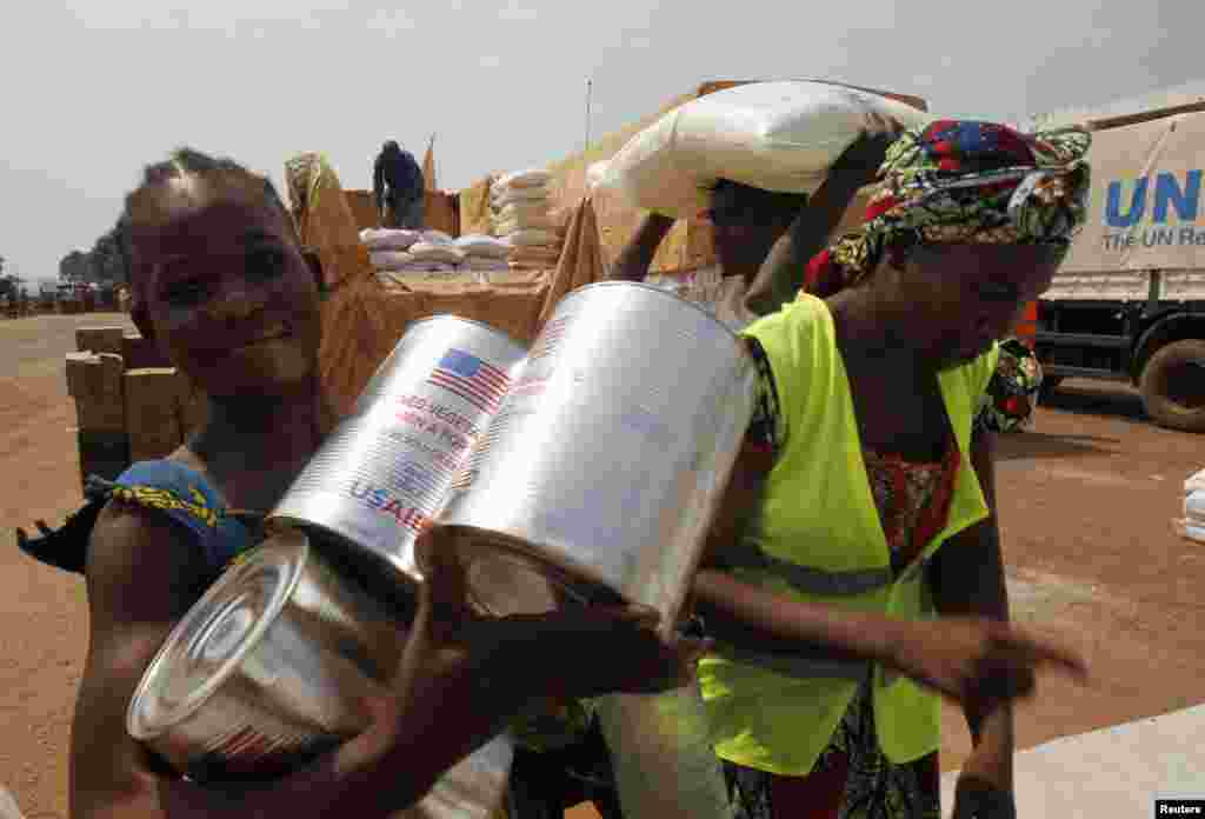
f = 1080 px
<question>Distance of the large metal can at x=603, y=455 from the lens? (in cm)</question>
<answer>67.8 centimetres</answer>
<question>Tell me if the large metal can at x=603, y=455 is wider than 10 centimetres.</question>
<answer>yes</answer>
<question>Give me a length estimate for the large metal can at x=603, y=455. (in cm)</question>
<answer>23.0 centimetres</answer>
